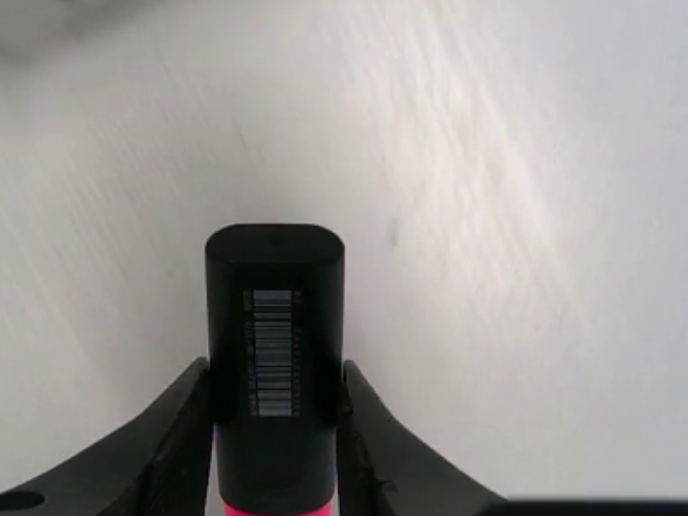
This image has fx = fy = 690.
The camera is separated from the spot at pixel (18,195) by 10.9 in.
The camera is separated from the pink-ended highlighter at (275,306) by 4.8 in.
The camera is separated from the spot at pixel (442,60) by 10.6 in.
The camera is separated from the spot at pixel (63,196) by 10.9 in.
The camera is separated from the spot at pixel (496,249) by 10.8 in.
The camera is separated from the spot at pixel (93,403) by 11.1 in.
